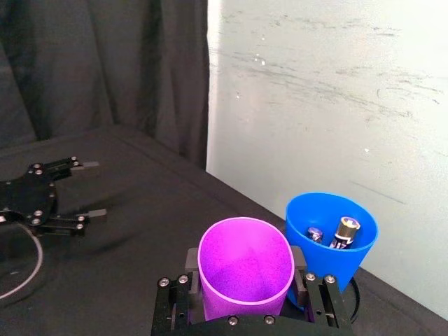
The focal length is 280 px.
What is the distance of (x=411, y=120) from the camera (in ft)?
1.764

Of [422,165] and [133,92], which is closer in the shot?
[422,165]

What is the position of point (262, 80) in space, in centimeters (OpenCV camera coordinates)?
(10.8, -24.5, 76.8)

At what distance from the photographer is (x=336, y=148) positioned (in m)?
0.673

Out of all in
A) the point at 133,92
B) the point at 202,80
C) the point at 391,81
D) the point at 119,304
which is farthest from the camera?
the point at 202,80

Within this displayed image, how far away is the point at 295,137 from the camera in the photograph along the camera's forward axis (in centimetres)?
75.0

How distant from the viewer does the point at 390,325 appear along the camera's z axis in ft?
1.030

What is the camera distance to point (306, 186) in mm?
778

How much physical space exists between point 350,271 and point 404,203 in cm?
51.8

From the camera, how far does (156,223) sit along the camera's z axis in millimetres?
448

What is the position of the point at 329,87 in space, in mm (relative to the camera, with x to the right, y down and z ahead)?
(245, -188, 636)

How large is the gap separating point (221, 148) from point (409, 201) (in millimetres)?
596

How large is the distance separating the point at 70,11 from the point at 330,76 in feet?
1.989

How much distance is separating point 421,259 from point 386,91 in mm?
383

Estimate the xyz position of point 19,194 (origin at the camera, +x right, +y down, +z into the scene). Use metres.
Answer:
(-0.226, 0.029, 0.302)

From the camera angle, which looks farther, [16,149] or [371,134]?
[16,149]

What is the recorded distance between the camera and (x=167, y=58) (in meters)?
0.801

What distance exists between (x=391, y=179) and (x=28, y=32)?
85.7 centimetres

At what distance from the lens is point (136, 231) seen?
1.420 feet

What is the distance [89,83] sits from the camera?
712 mm

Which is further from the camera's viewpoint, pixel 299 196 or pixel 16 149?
pixel 16 149

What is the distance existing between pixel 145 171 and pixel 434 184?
1.934ft

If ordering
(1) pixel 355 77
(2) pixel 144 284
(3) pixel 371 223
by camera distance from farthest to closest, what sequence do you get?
(1) pixel 355 77 → (2) pixel 144 284 → (3) pixel 371 223
